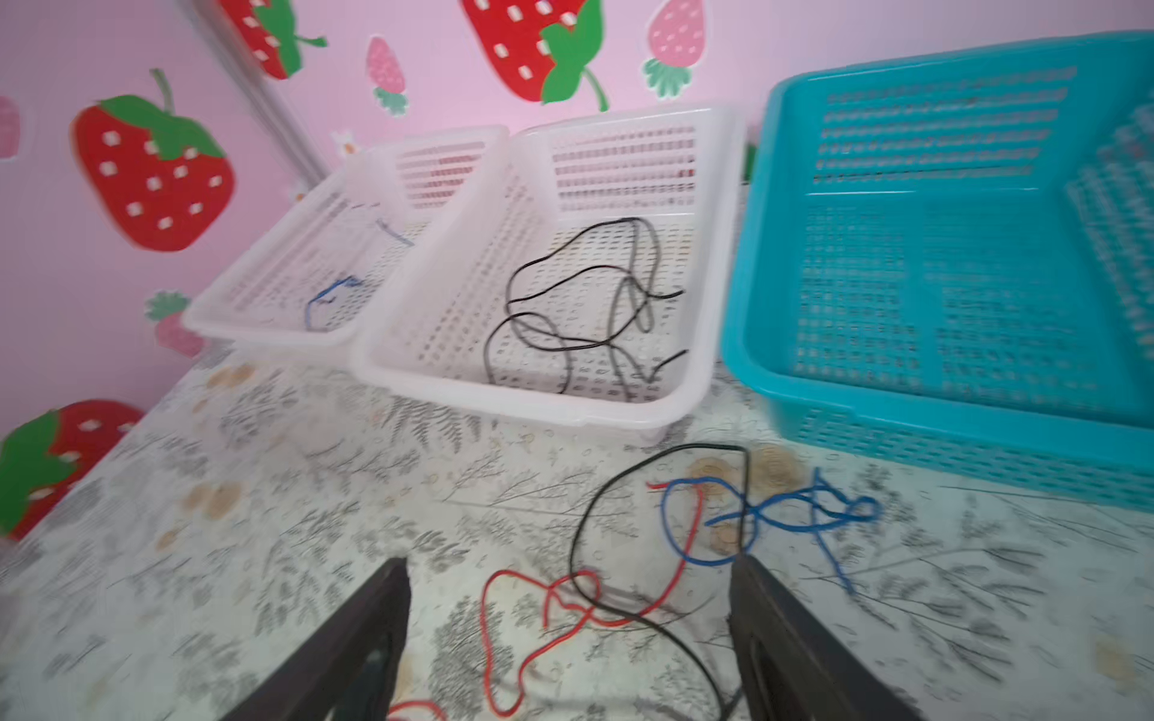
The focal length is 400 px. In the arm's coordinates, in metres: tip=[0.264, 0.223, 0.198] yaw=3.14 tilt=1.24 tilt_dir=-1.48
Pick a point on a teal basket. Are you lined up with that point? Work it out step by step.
Teal basket: at (939, 321)
Going straight down, the gripper lands at: (657, 691)
Error right in the picture ~ 0.245 m
Error up in the picture ~ 0.203 m
Picture right, in the arm's axes = (cos(yaw), sin(yaw)) = (cos(3.14), sin(3.14)) = (-1.000, 0.002)
Picture up, in the arm's axes = (-sin(yaw), cos(yaw)) = (-0.002, -1.000)
Move = error right * picture right + error up * picture up = 0.245 * (-1.000, 0.002) + 0.203 * (-0.002, -1.000) = (-0.245, -0.203) m
Goal = tip + move = (0.264, 0.223) + (-0.245, -0.203) = (0.019, 0.020) m
Length of the move = sqrt((-0.245)**2 + (-0.203)**2) = 0.318 m
Lined up (within 0.02 m)? 0.318 >= 0.02, so no
